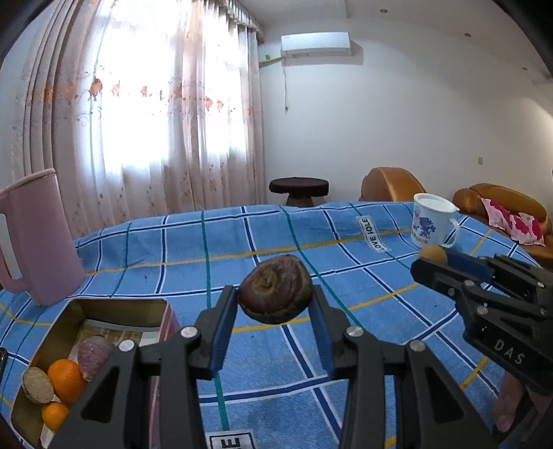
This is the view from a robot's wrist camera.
From the viewpoint of this photo, pixel (296, 153) is 2.45 metres away.
A string stretched from pixel (370, 137) to pixel (296, 153) would measure 0.90 metres.
In this image, the depth of pixel (201, 182) is roughly 1.48 metres.
